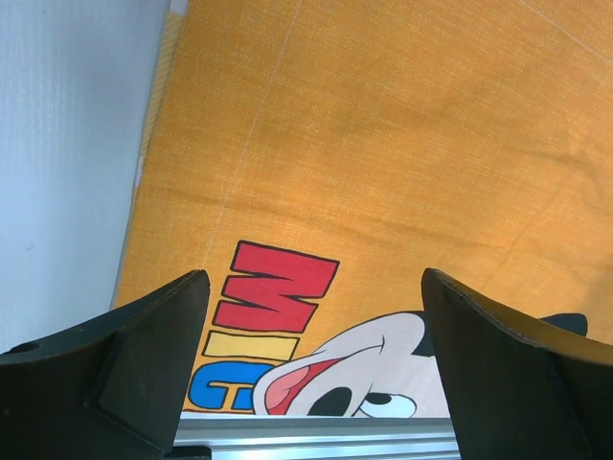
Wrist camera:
Operator: From the camera's point of view, is the spot at pixel [218, 214] or the spot at pixel [570, 287] farther away?
Robot: The spot at pixel [570, 287].
Operator: Which object lies further away from the lens, the spot at pixel [326, 135] or the spot at pixel [347, 310]?
Robot: The spot at pixel [347, 310] is more distant.
Operator: Depth ordering question: the spot at pixel [465, 101] in front of the spot at pixel [343, 434] relative to the camera? Write 1 for yes and 0 for no.
Robot: 1
Operator: Are the camera and the spot at pixel [449, 37] less than 10 cm apart? Write 1 for yes and 0 for no.
Robot: 0
Operator: So how far is the spot at pixel [326, 135] from the spot at pixel [449, 37]?
Robot: Around 8.6 cm, point to point.
